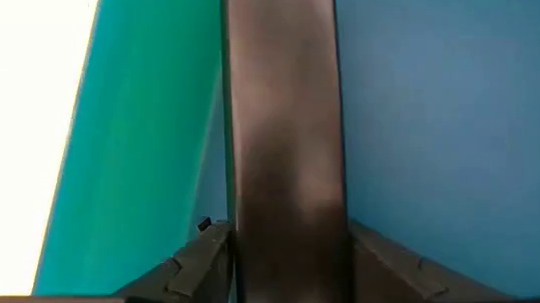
> The dark stapler near (286, 141) relative to the end effector axis, up/down, as seen from the wrist camera? I need it in cm.
Up by 3.3 cm.
> How far off is the dark stapler near (286, 141) from whoever took this picture? I need it in cm.
8.9 cm.
